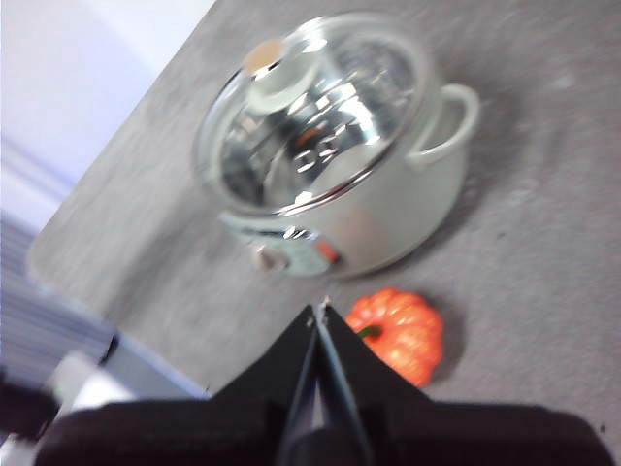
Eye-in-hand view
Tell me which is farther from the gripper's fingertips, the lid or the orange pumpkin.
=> the lid
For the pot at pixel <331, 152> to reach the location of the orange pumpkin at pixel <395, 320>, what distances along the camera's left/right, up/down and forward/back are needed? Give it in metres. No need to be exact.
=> right 0.04 meters; down 0.16 meters; back 0.17 meters
